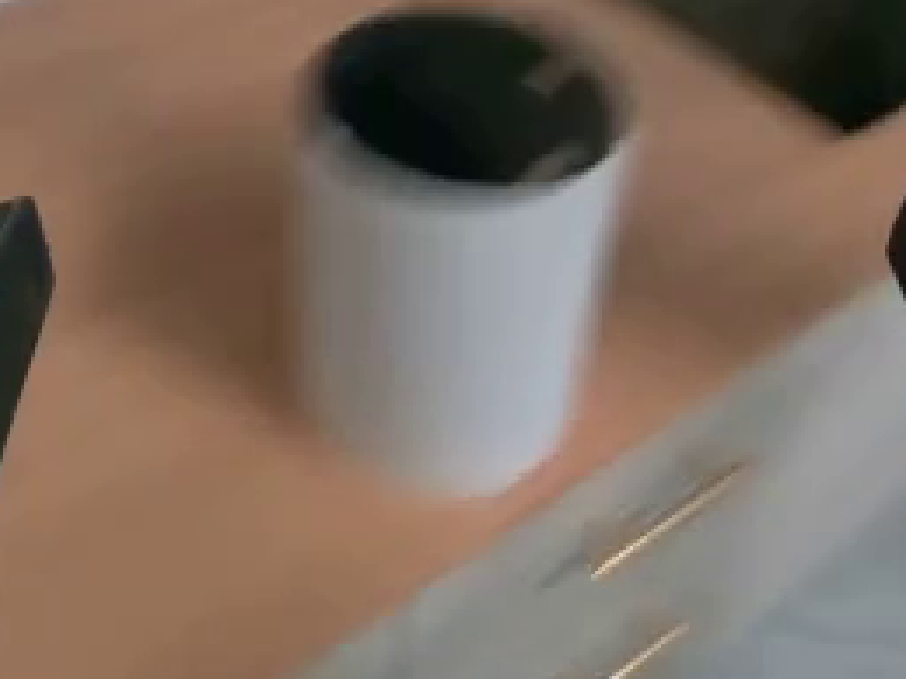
- Work out how long the holder at <459, 337> is. Give it in centimeters. Leave out the unit.
= 22.6
- Does the holder at <459, 337> surpass 30 cm in width?
= No
- Need depth of the holder at <459, 337> from the camera. Give it in centimeters. Leave out the unit.
= 48.9
